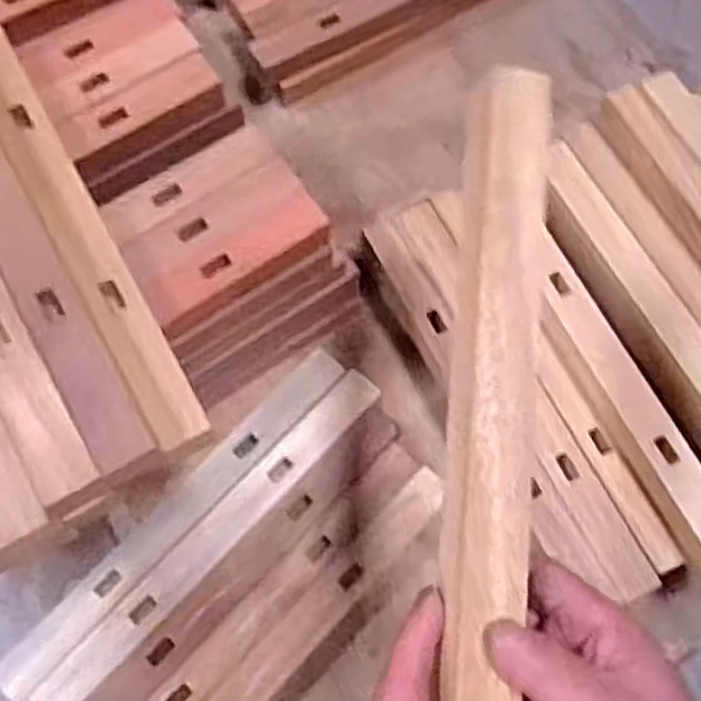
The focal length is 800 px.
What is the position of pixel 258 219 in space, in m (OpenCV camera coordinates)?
(-0.057, -0.082, 0.501)

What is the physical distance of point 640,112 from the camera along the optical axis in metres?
0.60

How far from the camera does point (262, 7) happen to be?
68.8cm

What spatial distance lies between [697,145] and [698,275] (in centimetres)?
10.0

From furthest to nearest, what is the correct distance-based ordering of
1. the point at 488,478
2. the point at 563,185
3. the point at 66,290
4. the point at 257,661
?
the point at 563,185 → the point at 257,661 → the point at 66,290 → the point at 488,478

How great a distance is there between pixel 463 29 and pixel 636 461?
459mm

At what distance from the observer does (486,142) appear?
0.37 metres

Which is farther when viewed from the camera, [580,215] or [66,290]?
[580,215]

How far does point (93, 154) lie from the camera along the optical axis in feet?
1.66

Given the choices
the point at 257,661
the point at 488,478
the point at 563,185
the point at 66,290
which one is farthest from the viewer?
the point at 563,185

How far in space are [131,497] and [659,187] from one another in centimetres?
45.6

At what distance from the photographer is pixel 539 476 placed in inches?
22.49

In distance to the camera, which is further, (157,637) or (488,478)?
(157,637)

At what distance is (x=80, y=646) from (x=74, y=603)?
2.9cm

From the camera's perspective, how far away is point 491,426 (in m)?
0.35

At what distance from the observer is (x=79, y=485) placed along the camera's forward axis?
382 millimetres

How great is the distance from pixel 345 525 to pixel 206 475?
0.356 ft

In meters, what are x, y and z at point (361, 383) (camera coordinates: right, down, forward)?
(0.008, 0.025, 0.615)

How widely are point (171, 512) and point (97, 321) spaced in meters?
0.20

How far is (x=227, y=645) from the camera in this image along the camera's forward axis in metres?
0.56

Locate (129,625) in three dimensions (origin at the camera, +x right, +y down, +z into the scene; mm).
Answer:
(-154, 191, 559)

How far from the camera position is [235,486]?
0.59 m

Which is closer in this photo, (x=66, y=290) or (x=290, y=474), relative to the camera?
(x=66, y=290)
